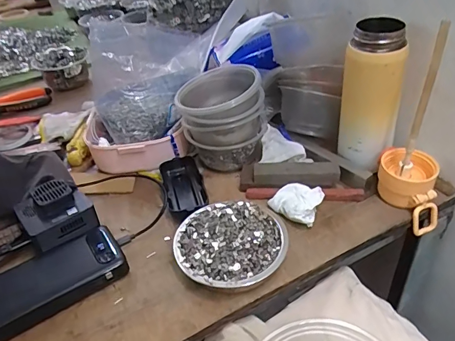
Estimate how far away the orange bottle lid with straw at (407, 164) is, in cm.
45.1
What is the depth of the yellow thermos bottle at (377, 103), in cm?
51.2
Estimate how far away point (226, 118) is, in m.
0.508
